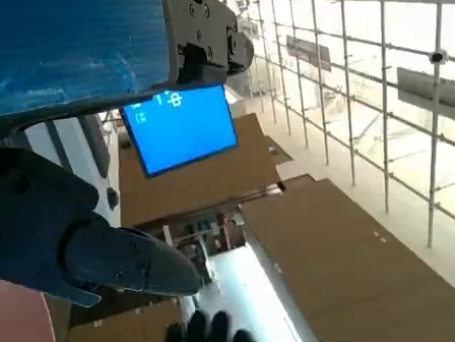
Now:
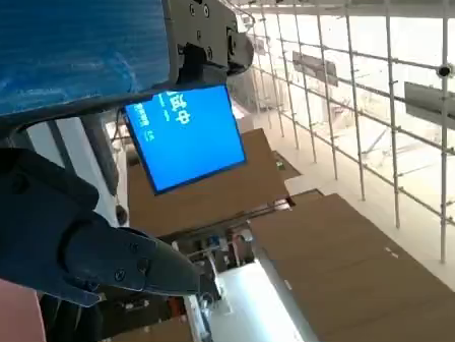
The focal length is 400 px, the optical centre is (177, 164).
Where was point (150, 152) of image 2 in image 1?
[142, 134]
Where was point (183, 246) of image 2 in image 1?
[174, 230]
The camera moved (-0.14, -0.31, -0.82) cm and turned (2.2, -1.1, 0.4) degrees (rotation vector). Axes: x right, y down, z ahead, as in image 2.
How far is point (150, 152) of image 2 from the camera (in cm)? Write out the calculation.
Match in image 1: (142, 134)
Lens distortion: small
Corrected for the turn = (142, 134) rotated by (-2.2, 1.1, -0.4) degrees = (150, 150)
Disparity in y = 150 − 152 = -2 px, too small to triangulate
Depth by eye ≈ 127.8 cm
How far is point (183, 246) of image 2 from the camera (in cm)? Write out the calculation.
Match in image 1: (174, 230)
Lens distortion: small
Corrected for the turn = (174, 230) rotated by (-2.2, 1.1, -0.4) degrees = (182, 246)
Disparity in x = 182 − 183 = -1 px, too small to triangulate
Depth by eye ≈ 357.8 cm
